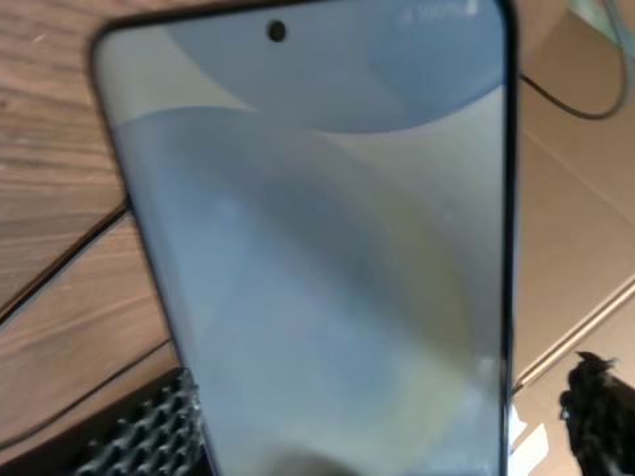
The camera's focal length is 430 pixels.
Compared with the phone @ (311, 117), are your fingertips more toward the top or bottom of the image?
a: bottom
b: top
a
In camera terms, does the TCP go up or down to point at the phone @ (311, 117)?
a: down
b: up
b
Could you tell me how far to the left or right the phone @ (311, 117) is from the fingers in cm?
left: 0.8 centimeters
